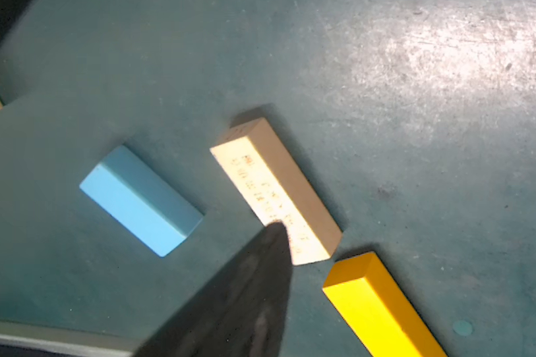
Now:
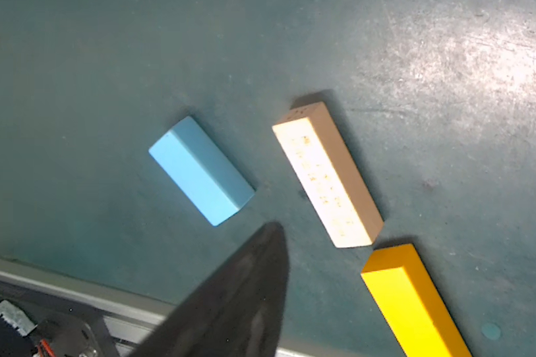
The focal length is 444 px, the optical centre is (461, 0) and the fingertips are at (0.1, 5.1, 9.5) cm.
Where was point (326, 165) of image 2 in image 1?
[272, 183]
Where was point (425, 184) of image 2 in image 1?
[381, 191]
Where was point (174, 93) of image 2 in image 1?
[102, 122]
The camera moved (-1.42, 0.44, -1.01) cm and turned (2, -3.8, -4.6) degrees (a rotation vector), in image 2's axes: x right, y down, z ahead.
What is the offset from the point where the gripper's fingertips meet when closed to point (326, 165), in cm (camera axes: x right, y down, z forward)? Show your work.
In image 1: (272, 183)
Lens distortion: small
Without the rotation = (272, 183) rotated by (-2, 3.8, 4.6) degrees = (289, 182)
Parallax in x = 289 - 326 = -37 px
Pixels from centre = 289 - 461 = -172 px
Depth = (focal length * move right - pixels from centre * move ahead) / parallax = (444 * (-1.42) - (-172) * (-1.01)) / (-37) = (-630.48 - 173.72) / (-37) = -804.2 / (-37) = 21.7 cm
Right of the camera ~ -6.6 cm
Down from the camera ~ 7.5 cm
Offset = (right, down, depth) - fingertips = (-6.6, 7.5, 21.7) - (0.1, 5.1, 9.5) = (-6.7, 2.4, 12.2) cm
Between the fingers? no
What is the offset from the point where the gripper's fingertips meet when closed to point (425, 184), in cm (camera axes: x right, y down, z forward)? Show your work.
In image 1: (381, 191)
Lens distortion: small
Without the rotation = (381, 191) rotated by (-2, 3.8, 4.6) degrees = (394, 202)
Parallax in x = 394 - 425 = -31 px
Pixels from centre = 394 - 461 = -67 px
Depth = (focal length * move right - pixels from centre * move ahead) / parallax = (444 * (-1.42) - (-67) * (-1.01)) / (-31) = (-630.48 - 67.67) / (-31) = -698.15 / (-31) = 22.5 cm
Right of the camera ~ -1.8 cm
Down from the camera ~ 8.7 cm
Offset = (right, down, depth) - fingertips = (-1.8, 8.7, 22.5) - (0.1, 5.1, 9.5) = (-1.9, 3.6, 13.0) cm
Between the fingers? no
